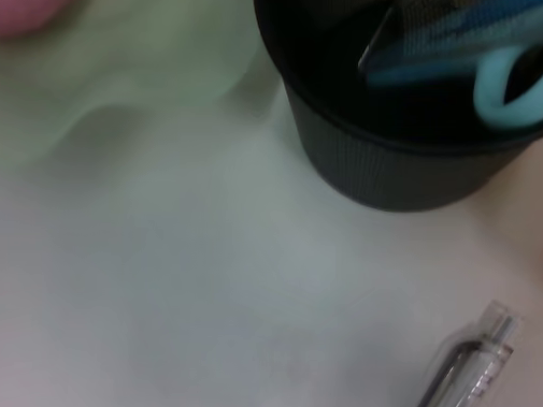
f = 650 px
* **the pen at (451, 388) range from camera:** 8.6 inches
* **pixel (238, 274)–the pen at (451, 388) distance:** 3.2 inches
* **camera depth of pixel (241, 188):** 9.5 inches
